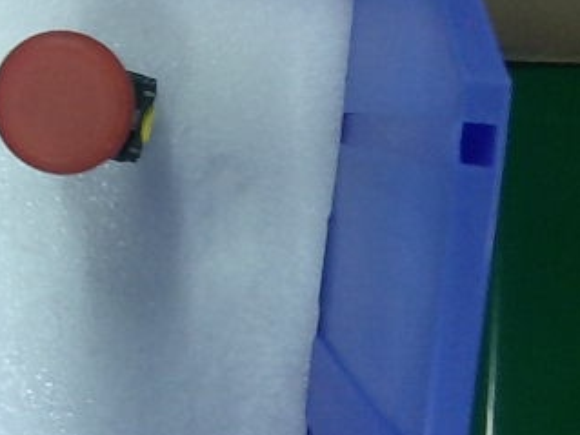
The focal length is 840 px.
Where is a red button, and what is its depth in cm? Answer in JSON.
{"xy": [64, 95], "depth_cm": 22.3}
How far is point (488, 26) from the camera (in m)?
0.214
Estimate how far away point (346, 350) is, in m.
0.276
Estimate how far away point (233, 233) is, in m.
0.298
